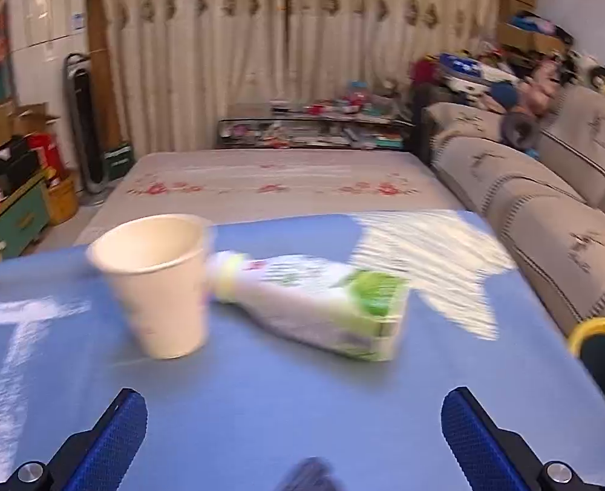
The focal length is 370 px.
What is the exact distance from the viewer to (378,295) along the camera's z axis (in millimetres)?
228

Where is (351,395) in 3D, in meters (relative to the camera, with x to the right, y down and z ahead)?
(0.033, 0.097, 0.226)

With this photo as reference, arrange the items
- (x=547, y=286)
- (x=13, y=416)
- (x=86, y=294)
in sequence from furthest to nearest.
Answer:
(x=547, y=286) → (x=86, y=294) → (x=13, y=416)

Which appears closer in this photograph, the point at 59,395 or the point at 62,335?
the point at 59,395

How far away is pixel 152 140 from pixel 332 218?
2553 millimetres

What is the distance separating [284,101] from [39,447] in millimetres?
2685

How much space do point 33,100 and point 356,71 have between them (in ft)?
7.343

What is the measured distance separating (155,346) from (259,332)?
7.8 cm

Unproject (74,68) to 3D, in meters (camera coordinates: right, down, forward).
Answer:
(-1.282, -1.078, 1.684)

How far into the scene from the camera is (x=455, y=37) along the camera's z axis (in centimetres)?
233.3

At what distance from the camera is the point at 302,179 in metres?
1.896

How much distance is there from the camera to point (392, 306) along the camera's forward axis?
222 millimetres

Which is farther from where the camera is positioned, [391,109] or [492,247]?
[391,109]

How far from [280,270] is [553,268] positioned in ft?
3.768

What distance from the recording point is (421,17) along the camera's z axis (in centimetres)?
223.9

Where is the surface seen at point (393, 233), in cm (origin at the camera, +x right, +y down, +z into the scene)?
(8.9, -1.3, 36.1)

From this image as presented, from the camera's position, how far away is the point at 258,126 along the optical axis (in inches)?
96.17

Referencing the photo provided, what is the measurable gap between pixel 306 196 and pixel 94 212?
1256mm

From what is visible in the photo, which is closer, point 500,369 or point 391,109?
point 500,369

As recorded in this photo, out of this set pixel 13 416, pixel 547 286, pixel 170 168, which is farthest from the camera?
pixel 170 168

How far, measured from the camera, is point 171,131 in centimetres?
251.9

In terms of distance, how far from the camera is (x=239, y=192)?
1.743m

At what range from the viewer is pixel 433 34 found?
2319 millimetres
